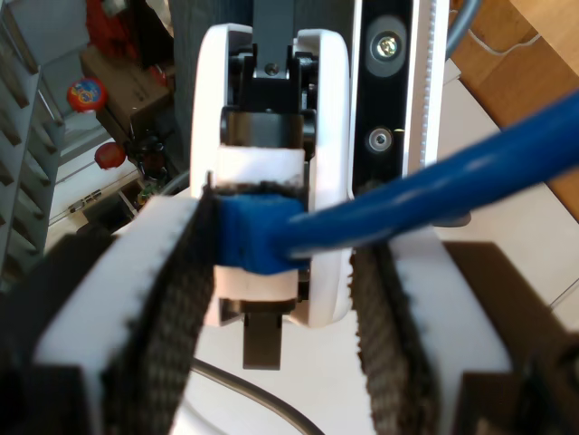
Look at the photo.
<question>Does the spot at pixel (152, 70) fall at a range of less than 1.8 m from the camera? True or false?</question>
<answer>false</answer>
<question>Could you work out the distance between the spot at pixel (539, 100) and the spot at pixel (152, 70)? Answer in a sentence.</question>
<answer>Measured point to point, the spot at pixel (539, 100) and the spot at pixel (152, 70) are 2.76 m apart.</answer>
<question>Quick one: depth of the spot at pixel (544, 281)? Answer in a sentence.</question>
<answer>The range from the camera to the spot at pixel (544, 281) is 1.81 m.</answer>
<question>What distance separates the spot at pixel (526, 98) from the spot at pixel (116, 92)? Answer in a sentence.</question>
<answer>The spot at pixel (526, 98) and the spot at pixel (116, 92) sit about 2.77 m from each other.</answer>
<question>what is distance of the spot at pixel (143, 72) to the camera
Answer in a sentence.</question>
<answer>Looking through the camera, the spot at pixel (143, 72) is about 3.79 m away.</answer>
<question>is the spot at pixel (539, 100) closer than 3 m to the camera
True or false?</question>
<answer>true</answer>
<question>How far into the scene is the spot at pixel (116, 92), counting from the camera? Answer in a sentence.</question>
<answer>The distance between the lens and the spot at pixel (116, 92) is 3.72 m.</answer>
